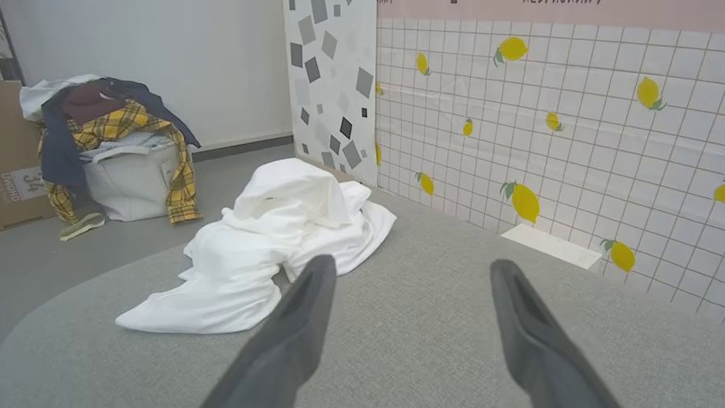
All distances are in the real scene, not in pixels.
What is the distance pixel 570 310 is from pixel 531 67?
70.3 centimetres

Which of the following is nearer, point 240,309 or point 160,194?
point 240,309

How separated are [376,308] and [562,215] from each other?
0.729 m

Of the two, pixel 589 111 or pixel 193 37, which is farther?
pixel 193 37

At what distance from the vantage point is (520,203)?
0.992 metres

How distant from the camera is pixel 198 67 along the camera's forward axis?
181.2 cm

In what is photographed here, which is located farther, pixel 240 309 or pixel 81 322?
pixel 81 322

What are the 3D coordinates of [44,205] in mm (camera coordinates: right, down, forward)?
(-1114, 9, 1461)

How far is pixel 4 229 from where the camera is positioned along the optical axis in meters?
1.417

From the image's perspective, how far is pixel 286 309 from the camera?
0.293 feet

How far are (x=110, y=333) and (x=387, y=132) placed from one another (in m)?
1.048

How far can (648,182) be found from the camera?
2.468 feet

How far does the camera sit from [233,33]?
1845 mm

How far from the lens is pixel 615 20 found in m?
0.736

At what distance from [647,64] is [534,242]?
1.417ft

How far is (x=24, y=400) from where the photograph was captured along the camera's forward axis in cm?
31.2

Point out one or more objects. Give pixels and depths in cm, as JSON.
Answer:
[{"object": "garment", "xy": [263, 253], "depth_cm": 37.1}]

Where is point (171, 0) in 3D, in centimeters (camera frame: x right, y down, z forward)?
(-74.9, -80.1, 166.7)
